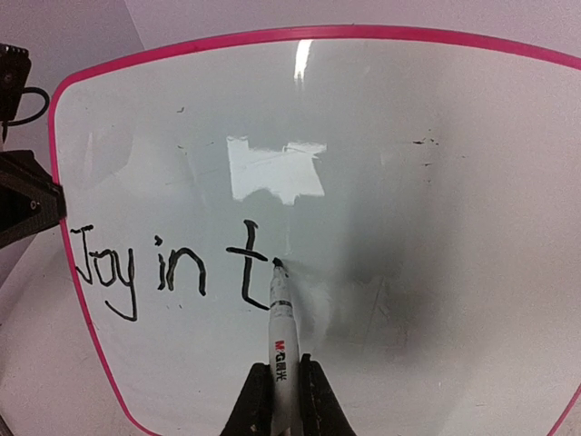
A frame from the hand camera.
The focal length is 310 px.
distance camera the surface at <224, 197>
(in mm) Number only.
143
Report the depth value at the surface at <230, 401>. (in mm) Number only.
180
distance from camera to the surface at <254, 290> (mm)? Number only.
154
